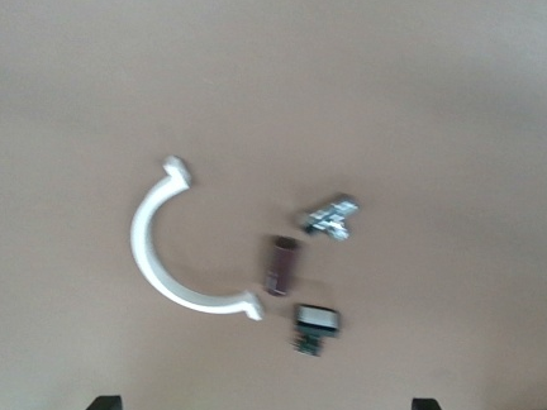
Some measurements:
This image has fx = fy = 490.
What is the Euclidean distance between the point at (x=98, y=201) and the point at (x=246, y=161)? Measure in cm.
16.7 cm
Report the depth value at the point at (x=388, y=215). Measure in cm.
52.2 cm
Camera distance of the point at (x=25, y=310)? Measure in cm.
59.5 cm
What distance is the point at (x=238, y=115) from the camera at? Measure in cm.
49.2 cm
I need the actual distance from the point at (x=388, y=215) to the point at (x=238, y=115), not the on-screen one. Measure in cm.
18.8 cm
please estimate depth for the point at (x=98, y=201)
Measure in cm.
53.6 cm
Let me know whether the point at (x=303, y=195) is farther from the camera than 30 cm.
yep
Straight-line distance, the point at (x=25, y=310) to the point at (x=275, y=165)? Measure in cm.
35.4 cm
